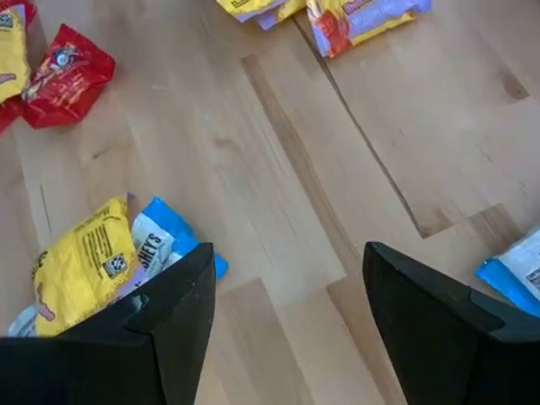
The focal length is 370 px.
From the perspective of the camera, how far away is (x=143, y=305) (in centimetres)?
6.6

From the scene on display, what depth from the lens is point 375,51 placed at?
0.22 metres

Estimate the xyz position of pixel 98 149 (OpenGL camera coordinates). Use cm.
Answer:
(-12.0, 3.7, -25.3)

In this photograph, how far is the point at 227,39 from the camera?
0.817 feet

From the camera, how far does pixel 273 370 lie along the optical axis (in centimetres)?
19.5

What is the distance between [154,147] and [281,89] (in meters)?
0.09

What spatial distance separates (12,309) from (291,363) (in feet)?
0.62

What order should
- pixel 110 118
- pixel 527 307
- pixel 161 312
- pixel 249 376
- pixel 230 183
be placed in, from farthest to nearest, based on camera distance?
pixel 110 118 > pixel 230 183 > pixel 249 376 > pixel 527 307 > pixel 161 312

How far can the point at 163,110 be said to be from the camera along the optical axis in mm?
248

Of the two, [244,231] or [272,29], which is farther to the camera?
[272,29]

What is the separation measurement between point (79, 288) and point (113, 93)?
142mm

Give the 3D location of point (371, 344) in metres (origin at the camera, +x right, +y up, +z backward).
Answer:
(0.052, -0.072, -0.187)

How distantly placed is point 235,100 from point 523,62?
16.7 cm

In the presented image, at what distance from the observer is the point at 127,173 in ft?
0.80

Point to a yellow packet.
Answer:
(87, 264)

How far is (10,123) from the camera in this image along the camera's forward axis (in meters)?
0.28

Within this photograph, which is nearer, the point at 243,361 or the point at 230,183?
the point at 243,361

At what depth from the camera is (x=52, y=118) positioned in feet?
0.82
